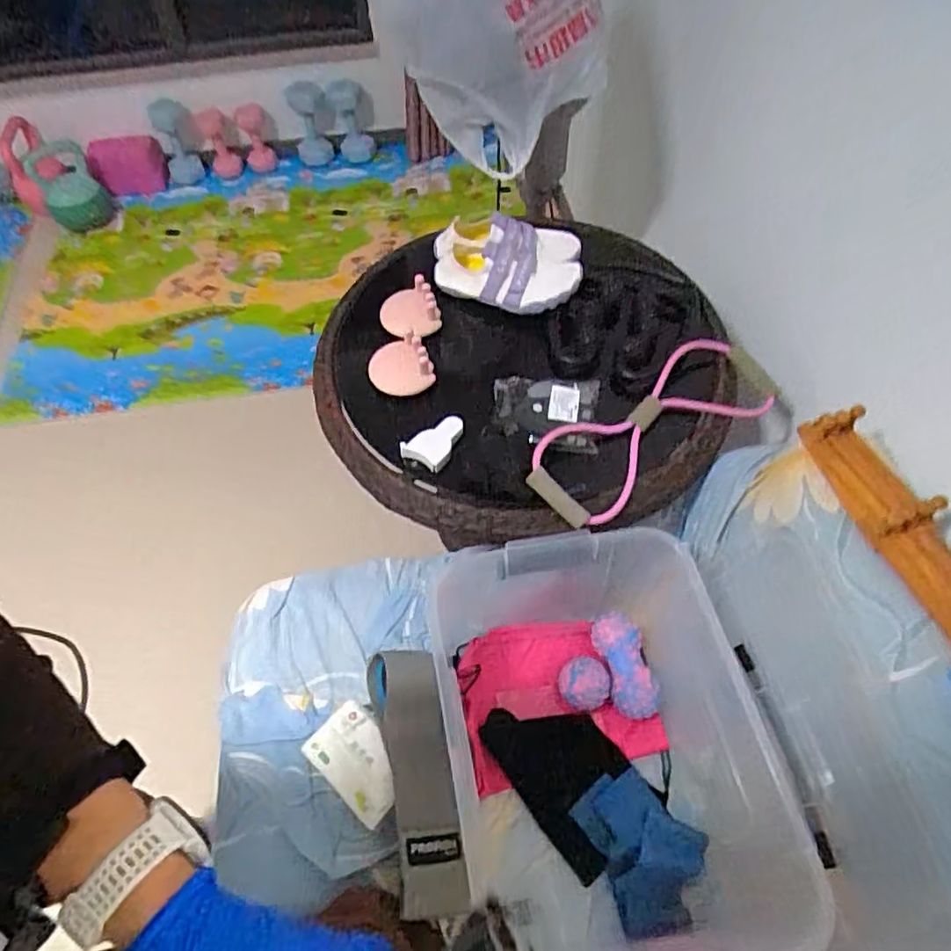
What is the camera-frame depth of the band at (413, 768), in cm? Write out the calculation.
Opposite edges: (396, 650), (437, 921)
Actual size across the view: about 36.2 cm
Size in the image = sqrt((437 - 396)^2 + (921 - 650)^2) = 274 px
Focal length: about 630 px
Distance from the camera = focal length * actual size / size in the image = 630 * 36.2 / 274 = 83.2 cm
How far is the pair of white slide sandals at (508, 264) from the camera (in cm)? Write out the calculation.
Opposite edges: (433, 246), (581, 282)
Actual size across the view: about 24.5 cm
Size in the image = sqrt((581 - 433)^2 + (282 - 246)^2) = 152 px
Distance from the camera = focal length * actual size / size in the image = 630 * 24.5 / 152 = 101.5 cm
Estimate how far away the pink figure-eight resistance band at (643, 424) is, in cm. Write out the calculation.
Opposite edges: (543, 501), (751, 358)
Actual size across the view: about 34.7 cm
Size in the image = sqrt((751 - 543)^2 + (501 - 358)^2) = 252 px
Distance from the camera = focal length * actual size / size in the image = 630 * 34.7 / 252 = 86.8 cm
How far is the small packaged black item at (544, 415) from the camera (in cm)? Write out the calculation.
Opposite edges: (494, 415), (594, 415)
Actual size across the view: about 14.1 cm
Size in the image = 594 - 494 = 100 px
Distance from the camera = focal length * actual size / size in the image = 630 * 14.1 / 100 = 88.8 cm
